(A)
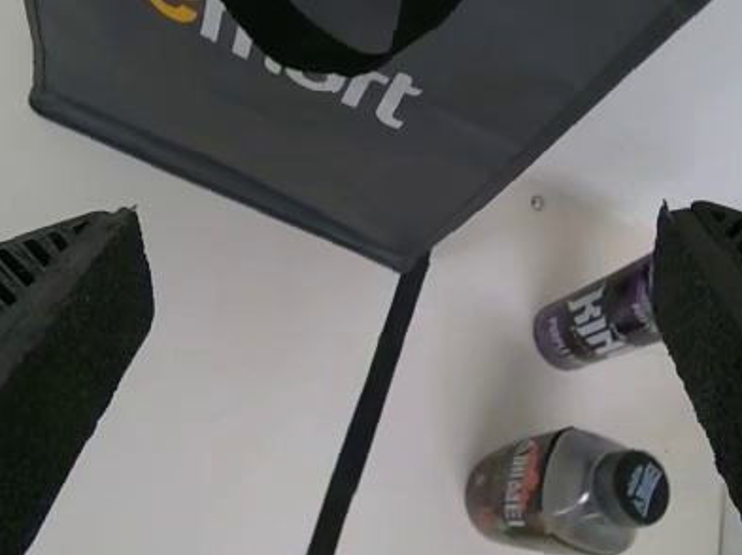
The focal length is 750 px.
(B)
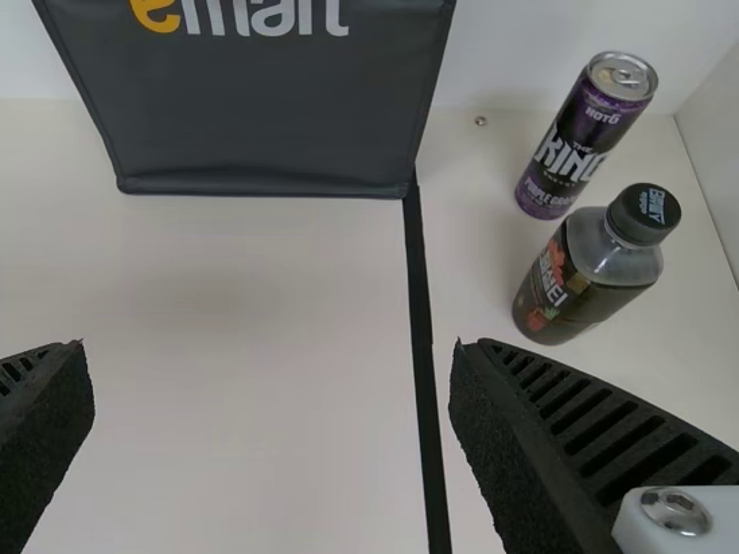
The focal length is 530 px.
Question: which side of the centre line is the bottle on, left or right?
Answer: right

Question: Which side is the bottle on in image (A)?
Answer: right

